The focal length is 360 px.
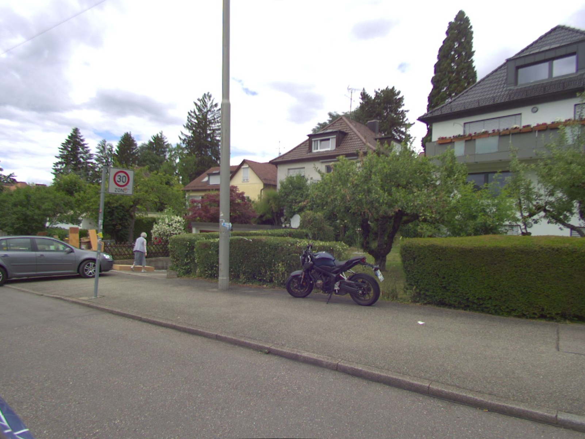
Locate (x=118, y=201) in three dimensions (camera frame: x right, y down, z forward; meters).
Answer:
(-9.69, -1.00, 19.97)

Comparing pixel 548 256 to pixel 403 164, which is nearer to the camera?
pixel 548 256

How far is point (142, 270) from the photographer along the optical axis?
15.7 meters

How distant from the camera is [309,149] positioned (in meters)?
32.3

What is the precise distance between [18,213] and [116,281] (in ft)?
35.2

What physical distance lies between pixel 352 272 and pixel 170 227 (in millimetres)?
13532

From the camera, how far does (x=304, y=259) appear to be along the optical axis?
7371mm

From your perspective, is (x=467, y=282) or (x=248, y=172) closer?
(x=467, y=282)

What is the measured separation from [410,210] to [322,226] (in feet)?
26.3

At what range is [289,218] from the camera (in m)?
23.2

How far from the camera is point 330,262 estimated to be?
711cm

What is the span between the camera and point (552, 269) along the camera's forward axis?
5703mm

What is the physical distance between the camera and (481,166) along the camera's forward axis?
19803 mm

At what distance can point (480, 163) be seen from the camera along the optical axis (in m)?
19.4

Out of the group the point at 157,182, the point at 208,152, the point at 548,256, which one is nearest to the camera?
the point at 548,256

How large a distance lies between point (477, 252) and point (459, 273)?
518 mm

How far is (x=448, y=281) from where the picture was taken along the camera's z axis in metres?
6.66

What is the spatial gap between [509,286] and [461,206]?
3.32 m

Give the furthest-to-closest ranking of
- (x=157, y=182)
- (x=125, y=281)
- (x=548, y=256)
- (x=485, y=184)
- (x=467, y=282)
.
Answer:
(x=157, y=182) → (x=125, y=281) → (x=485, y=184) → (x=467, y=282) → (x=548, y=256)

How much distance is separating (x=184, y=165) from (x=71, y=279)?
188 feet

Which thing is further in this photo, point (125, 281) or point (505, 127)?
point (505, 127)

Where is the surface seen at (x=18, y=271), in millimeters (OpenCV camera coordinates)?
(-8471, 1549, 11012)

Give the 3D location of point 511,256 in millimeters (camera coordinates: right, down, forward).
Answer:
(3529, 587, 6014)
